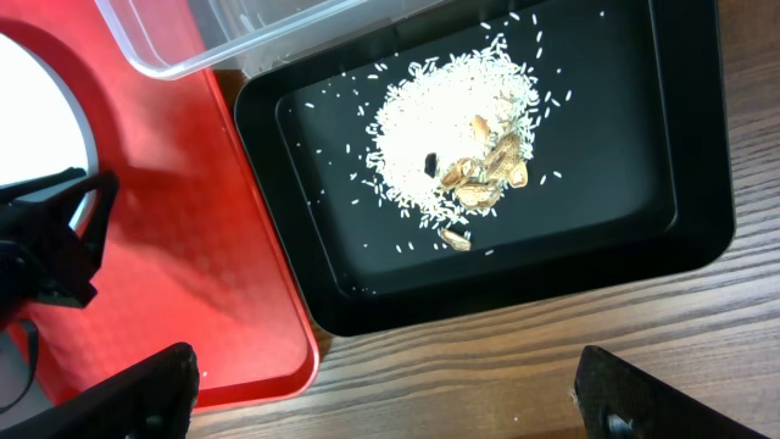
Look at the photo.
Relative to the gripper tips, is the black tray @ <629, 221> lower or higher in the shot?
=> Higher
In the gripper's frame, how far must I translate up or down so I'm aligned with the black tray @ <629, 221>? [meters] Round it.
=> Down by 0.04 meters
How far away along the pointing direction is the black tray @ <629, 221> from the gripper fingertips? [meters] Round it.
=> 0.17 meters
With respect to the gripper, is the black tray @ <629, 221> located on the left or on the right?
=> Right
